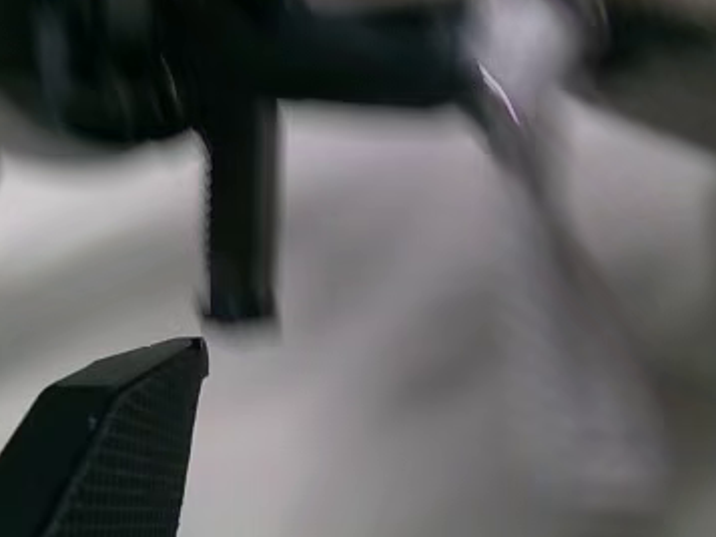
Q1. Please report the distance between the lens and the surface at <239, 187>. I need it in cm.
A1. It's about 13.9 centimeters away.

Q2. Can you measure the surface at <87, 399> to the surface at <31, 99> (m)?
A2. It comes to 0.061 meters.

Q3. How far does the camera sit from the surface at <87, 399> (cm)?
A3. It's roughly 7.3 centimeters from the lens.

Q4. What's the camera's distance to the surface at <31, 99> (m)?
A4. Its depth is about 0.118 meters.

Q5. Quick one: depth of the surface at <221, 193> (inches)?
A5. Depth: 5.5 inches.

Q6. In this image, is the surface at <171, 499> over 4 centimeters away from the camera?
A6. Yes

